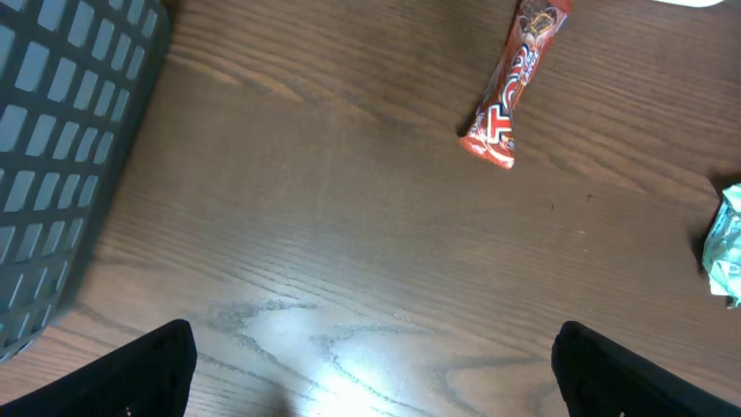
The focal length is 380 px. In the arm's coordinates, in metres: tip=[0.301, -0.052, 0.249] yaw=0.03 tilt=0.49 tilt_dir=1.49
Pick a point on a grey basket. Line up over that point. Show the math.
Grey basket: at (83, 46)
Where the gripper would land: (356, 251)
Gap right in the image: about -0.177 m
Gap up in the image: about 0.138 m
Image right, in the arm's axes = (cos(yaw), sin(yaw)) = (cos(0.03), sin(0.03)) = (1.000, 0.030)
Image up, in the arm's axes = (-sin(yaw), cos(yaw)) = (-0.030, 1.000)
Move = gap right * image right + gap up * image up = -0.177 * (1.000, 0.030) + 0.138 * (-0.030, 1.000) = (-0.181, 0.133) m
Goal = tip + move = (0.301, -0.052) + (-0.181, 0.133) = (0.120, 0.081) m
Length of the move = sqrt((-0.181)^2 + 0.133^2) = 0.225 m
Lined up before the move (within 0.02 m)? 0.225 >= 0.02, so no
